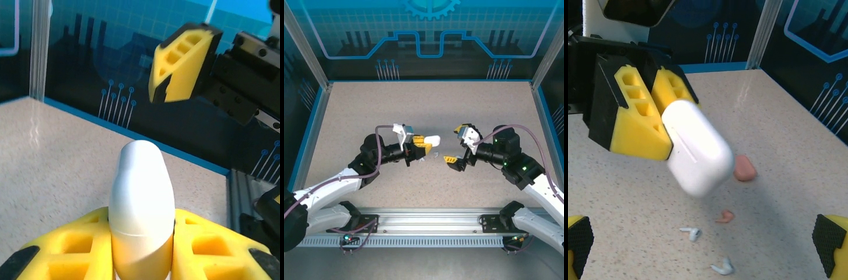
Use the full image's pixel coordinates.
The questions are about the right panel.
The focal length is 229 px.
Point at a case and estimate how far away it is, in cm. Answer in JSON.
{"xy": [696, 148], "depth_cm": 12.9}
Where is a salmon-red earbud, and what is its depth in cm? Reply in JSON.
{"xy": [725, 217], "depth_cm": 39.9}
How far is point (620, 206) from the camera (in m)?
0.391
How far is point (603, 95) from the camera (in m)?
0.142
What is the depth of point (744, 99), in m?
0.703
